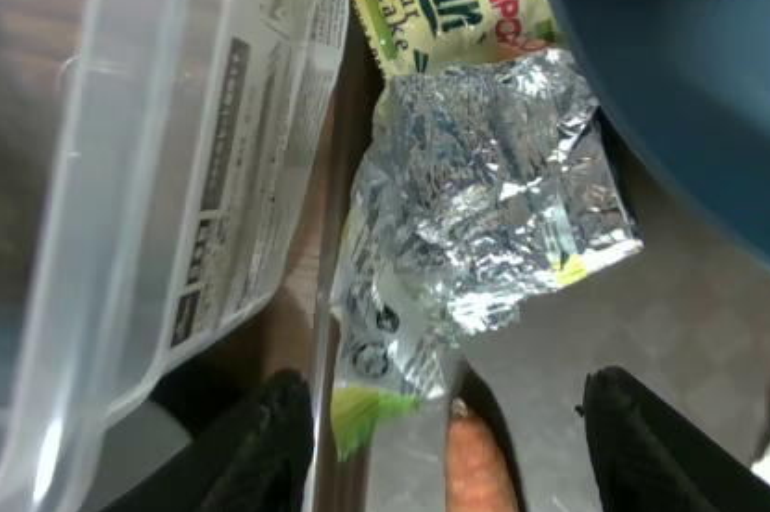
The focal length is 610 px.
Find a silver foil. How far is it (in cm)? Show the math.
Position in the image: (488, 217)
Edge pixels: (445, 72), (492, 329)
Apparent size = √((492 − 445)² + (329 − 72)²) = 261 px
Physical size ≈ 6.7 cm
Depth = focal length × physical size / apparent size = 610 × 6.7 / 261 = 15.7 cm
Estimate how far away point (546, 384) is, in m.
0.16
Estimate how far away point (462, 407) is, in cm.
15.6
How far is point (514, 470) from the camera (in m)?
0.16
